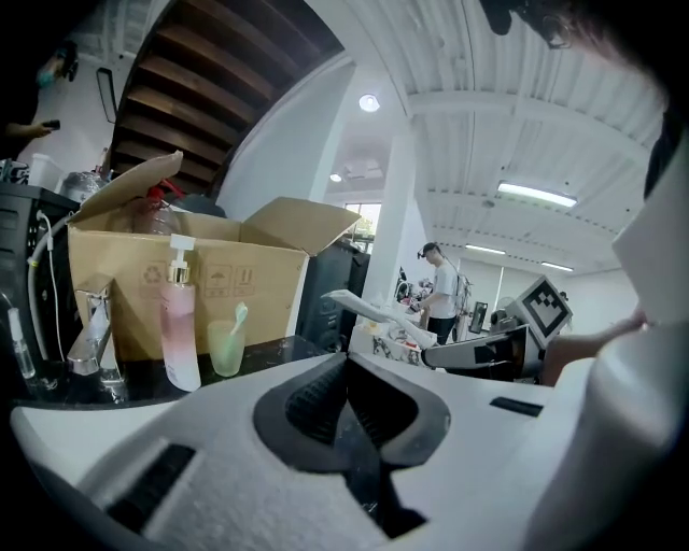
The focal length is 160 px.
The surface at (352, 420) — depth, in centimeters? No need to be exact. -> About 24 centimeters from the camera.
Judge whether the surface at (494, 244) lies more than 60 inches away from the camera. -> yep
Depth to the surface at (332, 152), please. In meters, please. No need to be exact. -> The depth is 0.77 meters.
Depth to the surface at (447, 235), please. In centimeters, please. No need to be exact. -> The depth is 427 centimeters.
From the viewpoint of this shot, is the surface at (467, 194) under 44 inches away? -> nope
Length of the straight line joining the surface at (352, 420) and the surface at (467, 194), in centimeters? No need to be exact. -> Roughly 352 centimeters in a straight line.
